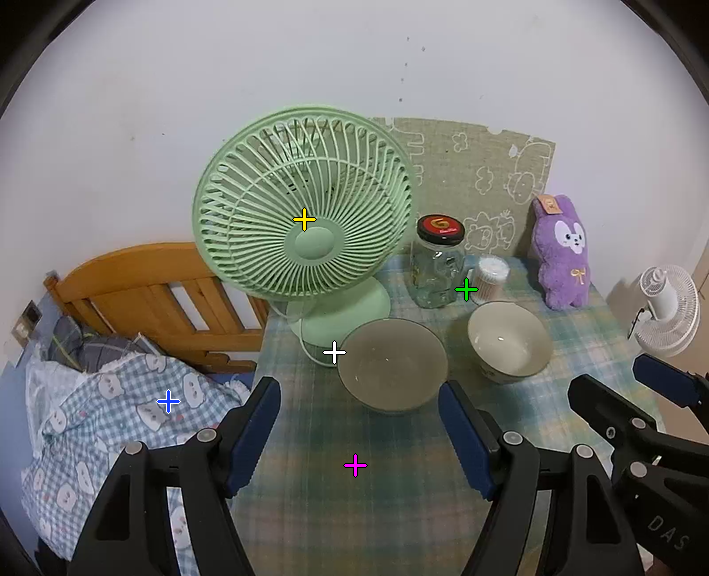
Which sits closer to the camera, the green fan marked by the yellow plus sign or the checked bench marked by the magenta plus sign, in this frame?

The green fan

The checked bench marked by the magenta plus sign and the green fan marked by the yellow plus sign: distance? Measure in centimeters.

27 cm

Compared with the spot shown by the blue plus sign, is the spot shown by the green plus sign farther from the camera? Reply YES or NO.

NO

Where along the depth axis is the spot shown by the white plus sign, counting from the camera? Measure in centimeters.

40 cm

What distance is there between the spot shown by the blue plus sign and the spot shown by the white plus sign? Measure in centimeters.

54 cm

